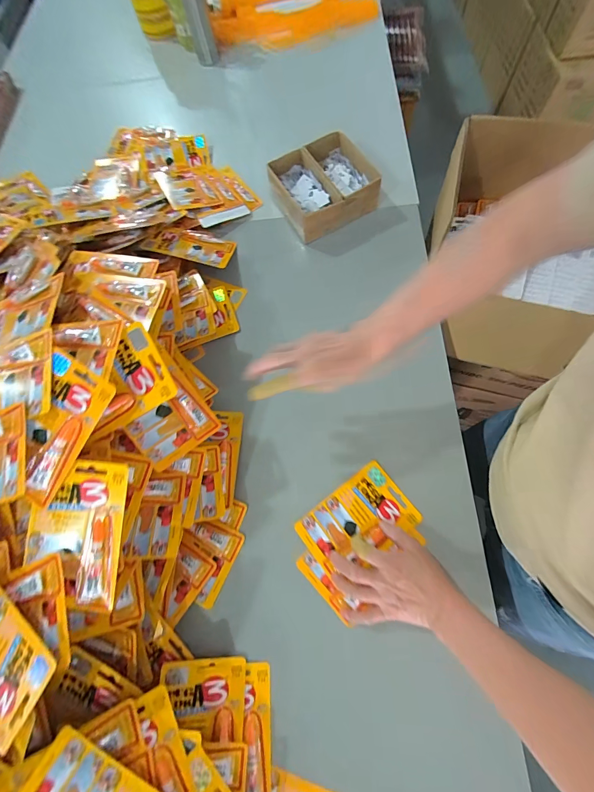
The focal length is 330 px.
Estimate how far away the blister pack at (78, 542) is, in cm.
37.4
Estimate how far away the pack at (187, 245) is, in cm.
66.2
